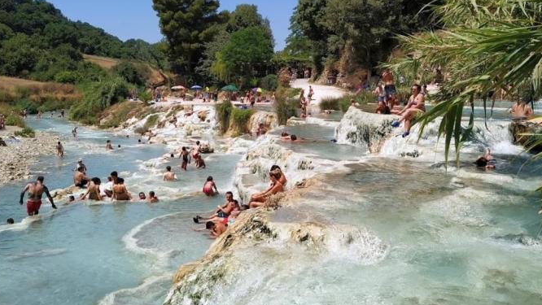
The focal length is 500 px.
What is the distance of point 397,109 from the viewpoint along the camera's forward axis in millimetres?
16520

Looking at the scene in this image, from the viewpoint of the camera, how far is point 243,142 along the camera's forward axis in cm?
2366

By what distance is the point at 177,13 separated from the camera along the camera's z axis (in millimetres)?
52606

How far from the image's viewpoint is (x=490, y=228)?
23.5 feet

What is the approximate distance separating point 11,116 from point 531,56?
1664 inches

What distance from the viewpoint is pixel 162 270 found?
8.82 meters

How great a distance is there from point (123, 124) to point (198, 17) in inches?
763

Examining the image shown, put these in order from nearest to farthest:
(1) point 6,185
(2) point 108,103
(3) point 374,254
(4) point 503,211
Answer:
(3) point 374,254, (4) point 503,211, (1) point 6,185, (2) point 108,103

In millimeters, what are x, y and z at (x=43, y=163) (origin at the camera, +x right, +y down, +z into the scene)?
(-10726, 532, 24208)

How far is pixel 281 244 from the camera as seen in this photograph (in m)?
6.78

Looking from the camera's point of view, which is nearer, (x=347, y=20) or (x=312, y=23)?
(x=347, y=20)

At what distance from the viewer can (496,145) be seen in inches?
545

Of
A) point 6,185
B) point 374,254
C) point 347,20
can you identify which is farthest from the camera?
point 347,20

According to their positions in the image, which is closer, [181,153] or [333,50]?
[181,153]

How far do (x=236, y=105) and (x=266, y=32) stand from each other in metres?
20.4

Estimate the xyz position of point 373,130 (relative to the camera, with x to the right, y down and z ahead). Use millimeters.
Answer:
(3180, -679, 15337)

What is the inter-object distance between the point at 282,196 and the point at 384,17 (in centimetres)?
2932

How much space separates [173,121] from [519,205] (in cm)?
2837

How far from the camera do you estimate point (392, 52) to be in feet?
116

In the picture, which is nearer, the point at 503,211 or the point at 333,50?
the point at 503,211

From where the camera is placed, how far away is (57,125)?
144 ft

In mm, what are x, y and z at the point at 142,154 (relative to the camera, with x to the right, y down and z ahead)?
(-6492, 119, 25772)

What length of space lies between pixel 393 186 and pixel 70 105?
178ft
